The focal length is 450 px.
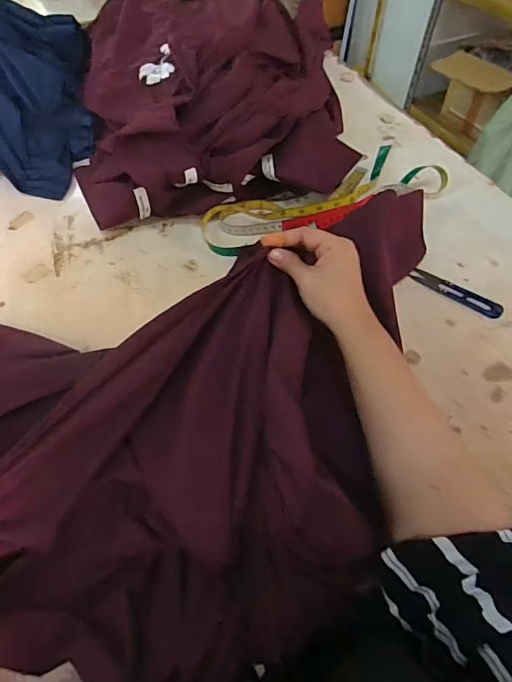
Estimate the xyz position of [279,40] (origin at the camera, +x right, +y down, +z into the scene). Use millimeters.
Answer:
(42, -522, 727)

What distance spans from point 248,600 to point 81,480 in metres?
0.150

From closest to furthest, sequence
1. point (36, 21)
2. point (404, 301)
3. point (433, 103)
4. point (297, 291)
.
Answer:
point (297, 291)
point (404, 301)
point (36, 21)
point (433, 103)

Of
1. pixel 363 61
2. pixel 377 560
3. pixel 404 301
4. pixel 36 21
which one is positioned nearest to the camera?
pixel 377 560

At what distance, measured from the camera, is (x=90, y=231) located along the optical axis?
60.7cm

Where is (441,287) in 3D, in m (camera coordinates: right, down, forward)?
(0.216, -0.066, 0.543)

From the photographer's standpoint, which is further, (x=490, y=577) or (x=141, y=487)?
(x=141, y=487)

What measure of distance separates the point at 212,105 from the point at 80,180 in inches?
9.68

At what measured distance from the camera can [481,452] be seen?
0.435m

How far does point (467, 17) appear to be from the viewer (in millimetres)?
1489

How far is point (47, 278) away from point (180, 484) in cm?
35.7

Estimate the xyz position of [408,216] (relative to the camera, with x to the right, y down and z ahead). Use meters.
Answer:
(0.178, -0.148, 0.530)

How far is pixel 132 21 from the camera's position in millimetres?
734

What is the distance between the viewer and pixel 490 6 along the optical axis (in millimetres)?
1413

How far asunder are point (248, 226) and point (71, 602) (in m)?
0.448

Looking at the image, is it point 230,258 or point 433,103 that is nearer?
point 230,258

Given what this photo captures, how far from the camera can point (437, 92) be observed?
1.716 meters

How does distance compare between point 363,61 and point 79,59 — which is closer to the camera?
point 79,59

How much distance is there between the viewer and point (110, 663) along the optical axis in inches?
13.17

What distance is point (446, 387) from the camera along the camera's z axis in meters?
0.480

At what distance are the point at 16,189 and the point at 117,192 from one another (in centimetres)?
17.2

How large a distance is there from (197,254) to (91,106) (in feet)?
1.126

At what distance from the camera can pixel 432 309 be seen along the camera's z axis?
527 mm
